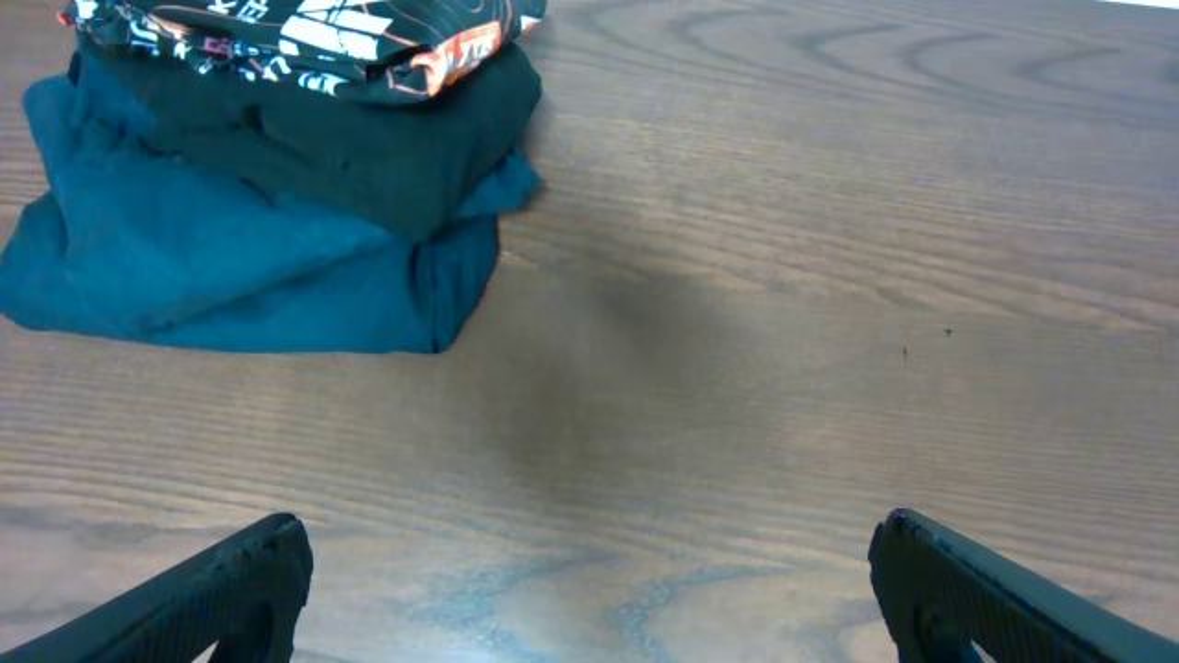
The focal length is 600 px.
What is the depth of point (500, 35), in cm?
33.9
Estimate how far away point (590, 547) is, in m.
0.345
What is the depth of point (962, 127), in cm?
48.8
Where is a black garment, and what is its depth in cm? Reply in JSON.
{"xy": [387, 162], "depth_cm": 31.5}
